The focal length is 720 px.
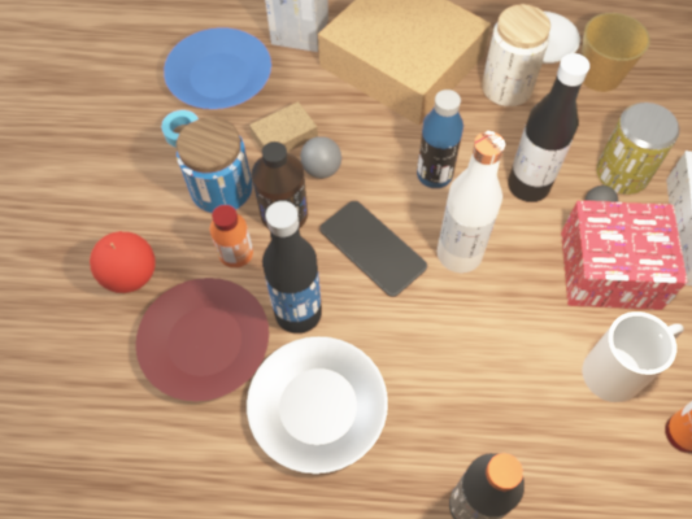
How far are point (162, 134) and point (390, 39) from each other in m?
0.352

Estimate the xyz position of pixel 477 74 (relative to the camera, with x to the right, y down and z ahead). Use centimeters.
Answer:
(19.8, -27.9, 108.3)

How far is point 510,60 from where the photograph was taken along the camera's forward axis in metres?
0.970

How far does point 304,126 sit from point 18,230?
0.408 meters

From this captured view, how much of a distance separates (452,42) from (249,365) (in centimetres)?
53.9

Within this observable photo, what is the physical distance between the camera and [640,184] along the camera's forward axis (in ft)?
3.132

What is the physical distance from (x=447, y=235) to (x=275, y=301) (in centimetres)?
22.3

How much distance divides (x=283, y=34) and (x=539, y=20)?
0.377 meters

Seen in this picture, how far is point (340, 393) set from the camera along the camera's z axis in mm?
844

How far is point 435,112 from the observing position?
0.877 meters

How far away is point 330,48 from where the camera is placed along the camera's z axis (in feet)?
3.417

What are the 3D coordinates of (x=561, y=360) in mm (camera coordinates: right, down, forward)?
(262, 123, 865)

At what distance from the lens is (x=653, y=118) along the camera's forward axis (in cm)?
90.1

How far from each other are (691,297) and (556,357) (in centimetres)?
19.9

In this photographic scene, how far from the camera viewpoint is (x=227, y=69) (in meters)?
1.087

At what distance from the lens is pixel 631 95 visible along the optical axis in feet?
3.482

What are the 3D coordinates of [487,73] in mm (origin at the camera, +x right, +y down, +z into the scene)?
(202, -266, 1028)

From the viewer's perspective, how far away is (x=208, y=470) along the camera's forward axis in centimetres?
80.7
